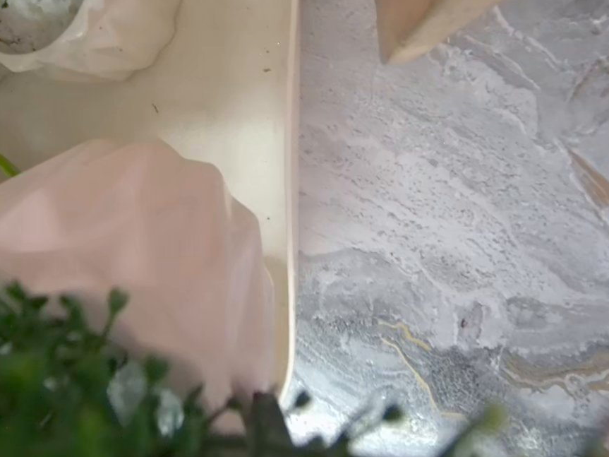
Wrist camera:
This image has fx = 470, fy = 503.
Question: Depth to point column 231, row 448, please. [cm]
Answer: It's about 9.4 cm away.

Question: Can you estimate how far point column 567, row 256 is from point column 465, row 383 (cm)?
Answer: approx 7.8 cm

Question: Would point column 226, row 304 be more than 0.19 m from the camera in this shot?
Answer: no

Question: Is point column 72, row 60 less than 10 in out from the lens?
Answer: yes

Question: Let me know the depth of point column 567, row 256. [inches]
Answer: About 10.2 in.

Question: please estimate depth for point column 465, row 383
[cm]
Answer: Around 27.7 cm.

